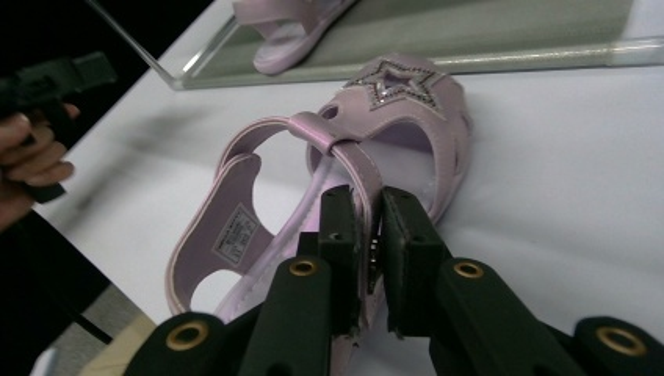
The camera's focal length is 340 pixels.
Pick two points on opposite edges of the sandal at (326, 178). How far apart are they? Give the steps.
True size ≈ 14.1 cm
Endpoints: (175, 252), (466, 110)
Apparent size = √((466 − 175)² + (252 − 110)²) = 324 px
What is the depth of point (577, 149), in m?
0.145
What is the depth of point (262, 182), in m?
0.240
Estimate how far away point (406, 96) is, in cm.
14.0
